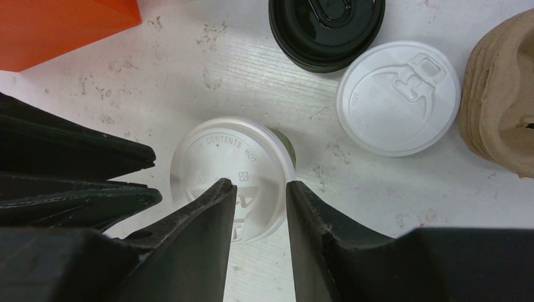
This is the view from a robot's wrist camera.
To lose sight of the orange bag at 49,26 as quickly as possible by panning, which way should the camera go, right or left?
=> right
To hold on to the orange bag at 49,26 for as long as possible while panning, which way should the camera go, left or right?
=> left
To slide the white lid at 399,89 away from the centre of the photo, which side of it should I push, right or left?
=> left
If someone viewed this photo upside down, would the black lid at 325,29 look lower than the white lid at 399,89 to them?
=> yes
